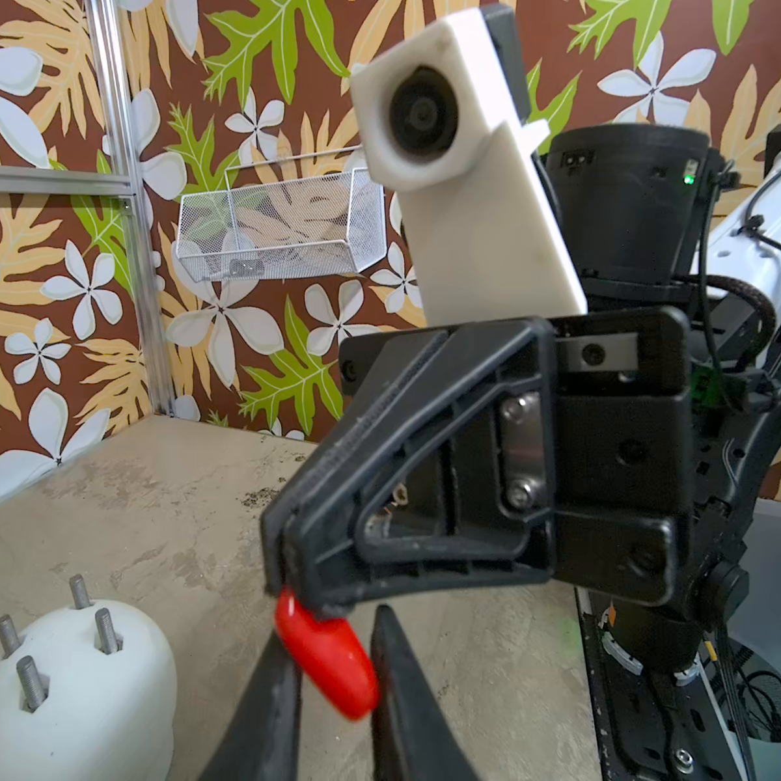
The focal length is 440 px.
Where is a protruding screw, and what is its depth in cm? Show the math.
Position in the image: (28, 676)
Edge pixels: (24, 656), (39, 706)
Size in pixels = √((39 − 24)² + (706 − 656)²) = 52 px
Actual size ≈ 2.8 cm
Depth = focal length × actual size / size in pixels = 440 × 2.8 / 52 = 23.7 cm
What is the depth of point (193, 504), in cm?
58.0
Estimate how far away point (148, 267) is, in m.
0.812
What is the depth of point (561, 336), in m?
0.128
